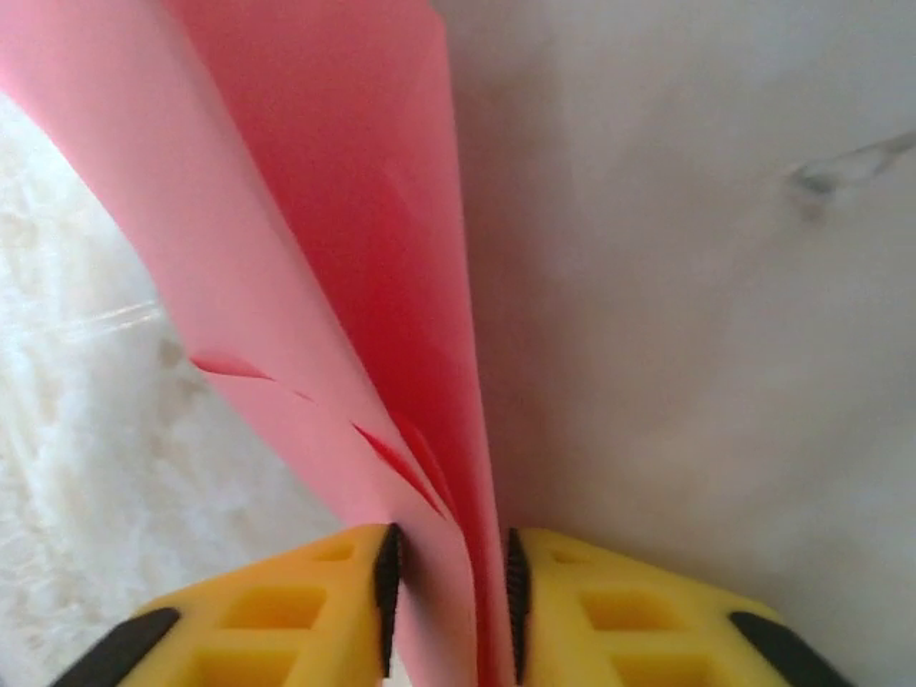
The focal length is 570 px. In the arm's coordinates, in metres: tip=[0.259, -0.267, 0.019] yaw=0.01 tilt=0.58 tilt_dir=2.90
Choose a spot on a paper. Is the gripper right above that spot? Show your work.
Paper: pixel (329, 244)
Spot straight below the gripper: (453, 553)
Gap right in the picture ≈ -0.026 m
Gap up in the picture ≈ 0.049 m
Picture right, in the arm's axes = (cos(yaw), sin(yaw)) = (cos(0.01), sin(0.01)) = (1.000, 0.010)
Picture up, in the arm's axes = (-sin(yaw), cos(yaw)) = (-0.010, 1.000)
Move = gap right × picture right + gap up × picture up = -0.026 × (1.000, 0.010) + 0.049 × (-0.010, 1.000) = (-0.026, 0.049) m
New position = tip + move = (0.259, -0.267) + (-0.026, 0.049) = (0.233, -0.218) m
Length of the move = √((-0.026)² + 0.049²) = 0.055 m
Lined up (within 0.02 m)? 0.055 ≥ 0.02, so no
